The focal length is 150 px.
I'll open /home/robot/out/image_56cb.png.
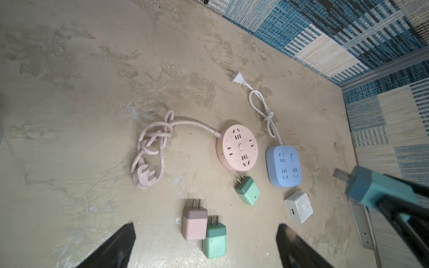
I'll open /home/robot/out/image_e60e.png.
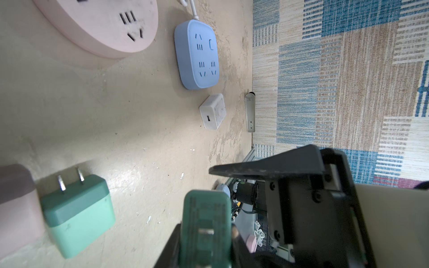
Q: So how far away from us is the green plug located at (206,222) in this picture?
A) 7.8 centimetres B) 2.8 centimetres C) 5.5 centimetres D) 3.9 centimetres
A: A
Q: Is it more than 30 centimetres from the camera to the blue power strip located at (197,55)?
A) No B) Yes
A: A
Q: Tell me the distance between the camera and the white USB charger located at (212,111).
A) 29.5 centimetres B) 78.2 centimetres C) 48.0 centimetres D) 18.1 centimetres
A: A
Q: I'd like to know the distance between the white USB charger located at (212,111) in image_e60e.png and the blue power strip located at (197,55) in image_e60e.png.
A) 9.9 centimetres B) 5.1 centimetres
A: A
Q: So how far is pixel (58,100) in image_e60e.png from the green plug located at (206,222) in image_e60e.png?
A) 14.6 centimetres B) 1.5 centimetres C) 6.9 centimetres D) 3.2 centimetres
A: A
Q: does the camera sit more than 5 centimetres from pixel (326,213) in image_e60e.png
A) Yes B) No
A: A
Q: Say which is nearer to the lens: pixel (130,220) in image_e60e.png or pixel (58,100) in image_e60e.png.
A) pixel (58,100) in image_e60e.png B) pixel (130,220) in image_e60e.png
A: A
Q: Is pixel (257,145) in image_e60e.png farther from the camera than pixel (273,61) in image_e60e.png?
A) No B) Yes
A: B
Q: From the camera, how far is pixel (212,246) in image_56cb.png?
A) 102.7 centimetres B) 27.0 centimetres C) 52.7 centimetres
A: B
